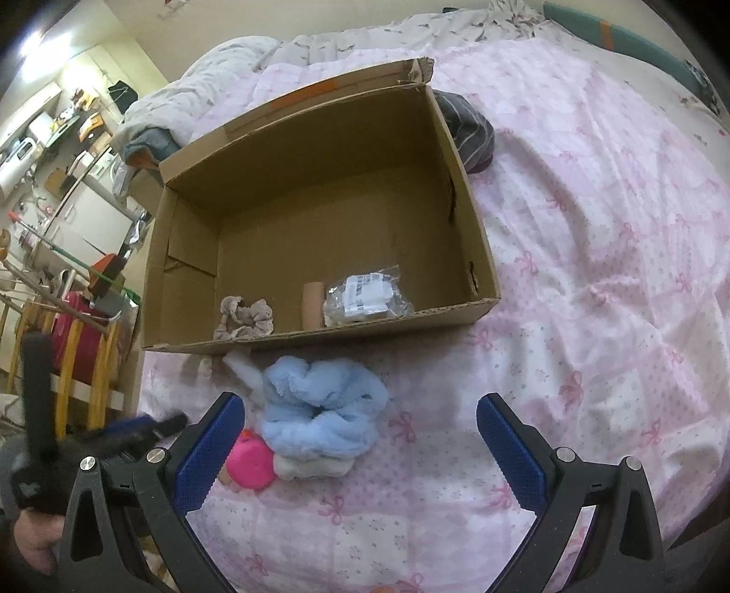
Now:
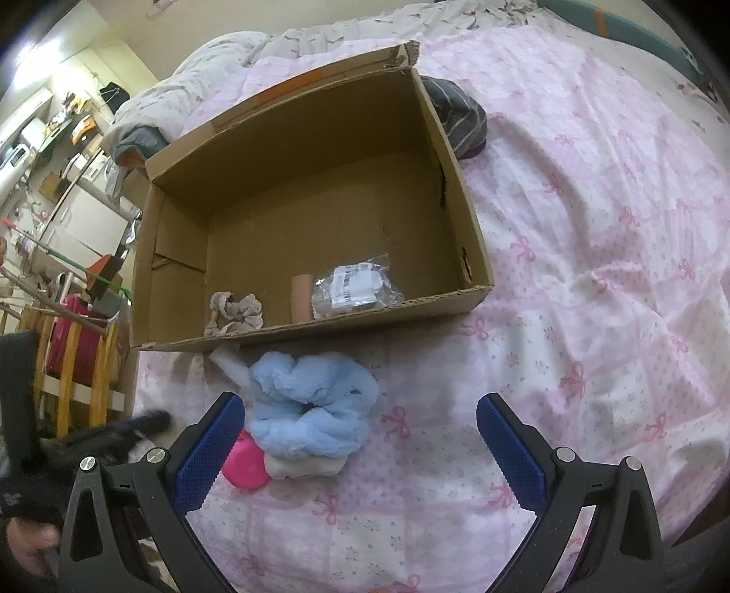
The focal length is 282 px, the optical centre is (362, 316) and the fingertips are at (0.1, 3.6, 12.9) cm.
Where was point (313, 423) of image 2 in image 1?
[325, 425]
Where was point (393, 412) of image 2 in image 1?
[399, 417]
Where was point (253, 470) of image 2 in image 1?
[259, 470]
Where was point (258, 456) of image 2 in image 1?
[266, 457]
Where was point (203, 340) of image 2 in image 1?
[218, 343]
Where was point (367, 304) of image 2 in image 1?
[379, 313]
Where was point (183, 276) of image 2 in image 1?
[194, 279]
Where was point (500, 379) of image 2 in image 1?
[503, 387]
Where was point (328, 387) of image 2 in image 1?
[340, 391]
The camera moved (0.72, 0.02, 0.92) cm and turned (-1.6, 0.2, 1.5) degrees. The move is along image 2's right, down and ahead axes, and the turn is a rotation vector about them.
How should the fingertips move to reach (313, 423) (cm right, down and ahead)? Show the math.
Same point in image 1: (325, 425)
Lens distortion: too large to triangulate
Depth by eye ≈ 16.0 cm
Right of the camera ≈ -3.0 cm
Down from the camera ≈ 6.5 cm
From the fingertips = (right, down, depth) − fingertips = (-3.0, 6.5, 16.0) − (0.1, 3.6, 12.9) = (-3.1, 2.9, 3.1) cm
Is that point where the fingertips would close? no
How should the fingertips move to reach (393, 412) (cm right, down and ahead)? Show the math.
Same point in image 1: (399, 417)
Lens distortion: small
Without the rotation = (399, 417) rotated by (1.6, -0.2, -1.5) degrees = (400, 407)
Shift in x = 400 − 393 = 7 px, too small to triangulate
Depth by eye ≈ 18.8 cm
Right of the camera ≈ 2.1 cm
Down from the camera ≈ 6.7 cm
From the fingertips = (right, down, depth) − fingertips = (2.1, 6.7, 18.8) − (0.1, 3.6, 12.9) = (2.0, 3.1, 5.9) cm
Is that point where the fingertips would close? no
